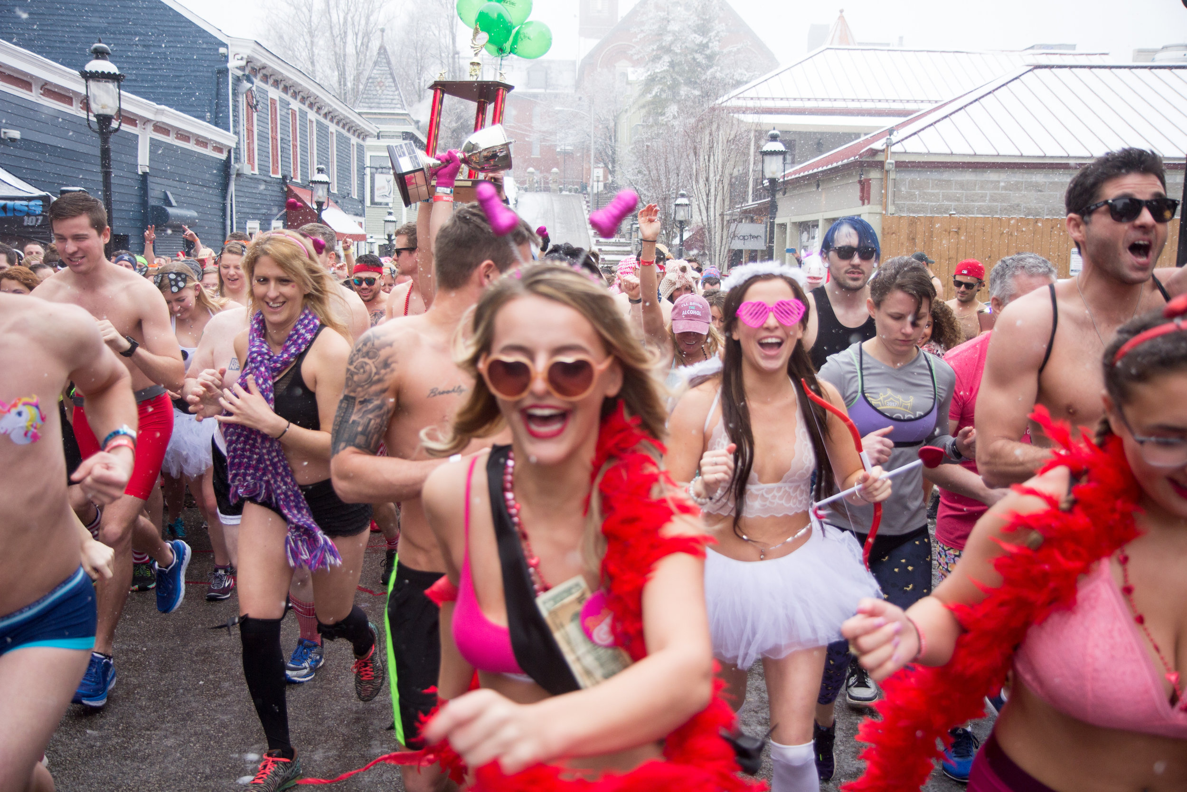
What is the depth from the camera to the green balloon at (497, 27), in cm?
449.2
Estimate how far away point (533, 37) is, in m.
4.629
